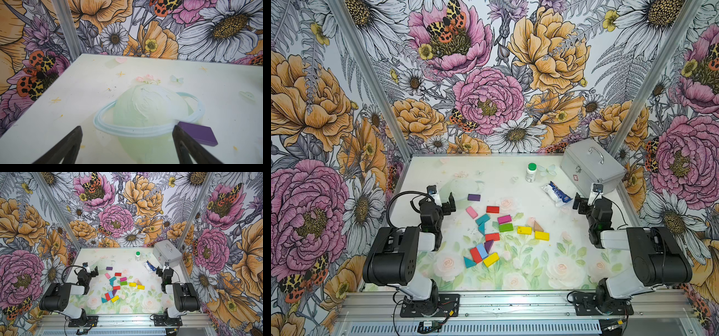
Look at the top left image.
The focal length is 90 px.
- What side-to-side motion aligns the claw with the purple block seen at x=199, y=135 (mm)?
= right by 137
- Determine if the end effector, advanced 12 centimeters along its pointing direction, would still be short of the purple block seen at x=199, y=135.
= no
